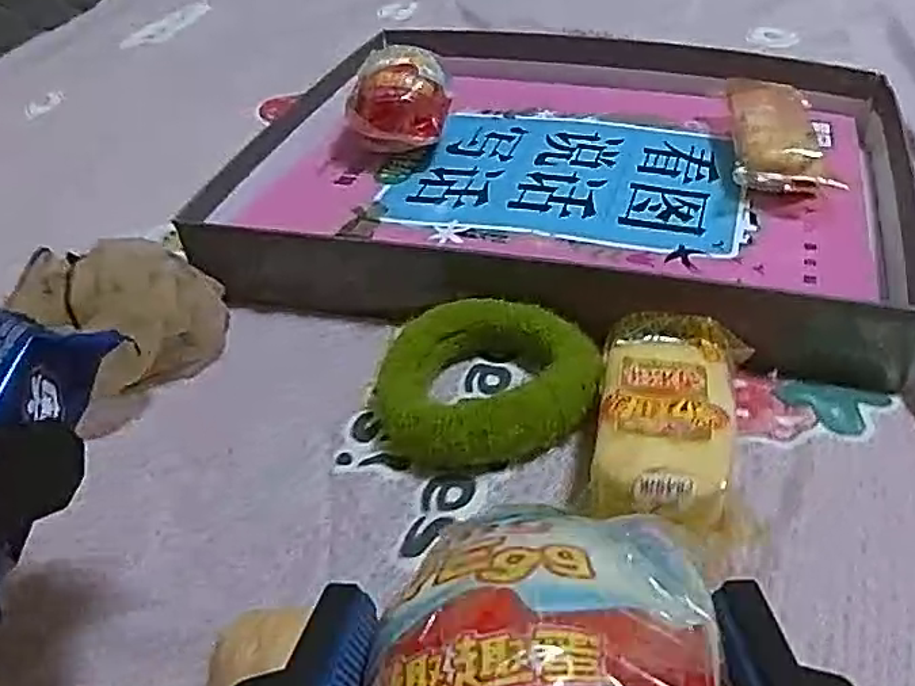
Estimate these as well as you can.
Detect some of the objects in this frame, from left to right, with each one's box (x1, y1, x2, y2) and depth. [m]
1. crumpled brown plastic bag: [4, 239, 228, 397], 0.273 m
2. green fuzzy ring: [371, 298, 602, 470], 0.247 m
3. yellow packaged bread: [587, 315, 747, 533], 0.221 m
4. wrapped bread roll: [727, 80, 845, 195], 0.357 m

